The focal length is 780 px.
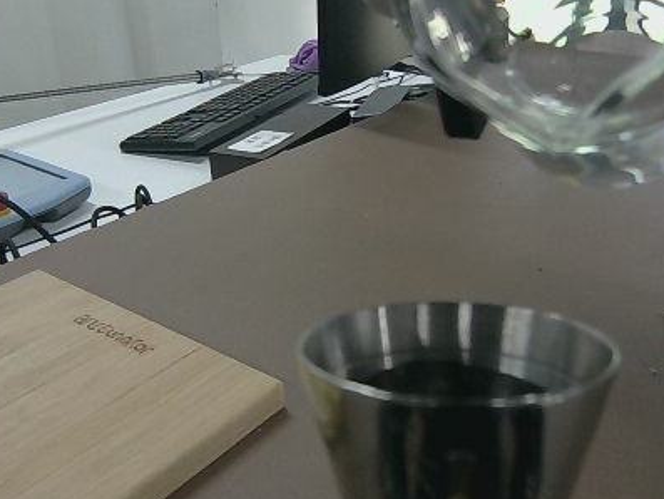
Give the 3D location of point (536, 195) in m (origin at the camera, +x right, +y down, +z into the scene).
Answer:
(0.184, -0.049, 0.692)

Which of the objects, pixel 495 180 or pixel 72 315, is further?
pixel 495 180

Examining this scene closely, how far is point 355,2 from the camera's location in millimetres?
918

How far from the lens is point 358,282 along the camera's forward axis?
565 mm

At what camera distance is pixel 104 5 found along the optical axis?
2484 millimetres

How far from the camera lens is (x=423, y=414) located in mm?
104

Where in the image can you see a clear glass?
(582,64)

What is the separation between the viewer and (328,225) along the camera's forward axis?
656 millimetres

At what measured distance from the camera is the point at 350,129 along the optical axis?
894mm

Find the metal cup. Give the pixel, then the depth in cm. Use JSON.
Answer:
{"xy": [455, 441], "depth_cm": 10.4}

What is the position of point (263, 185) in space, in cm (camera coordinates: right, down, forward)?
(-6.5, -6.2, 74.8)

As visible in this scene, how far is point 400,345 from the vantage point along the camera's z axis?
5.22 inches

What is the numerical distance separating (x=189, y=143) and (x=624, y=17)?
41.35 inches

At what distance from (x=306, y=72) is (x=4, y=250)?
87.0 centimetres

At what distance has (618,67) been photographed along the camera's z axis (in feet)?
0.350

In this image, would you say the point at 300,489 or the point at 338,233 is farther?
the point at 338,233

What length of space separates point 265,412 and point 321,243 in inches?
8.80

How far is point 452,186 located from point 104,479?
44.0 centimetres

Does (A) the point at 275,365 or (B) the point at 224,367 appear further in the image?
(A) the point at 275,365
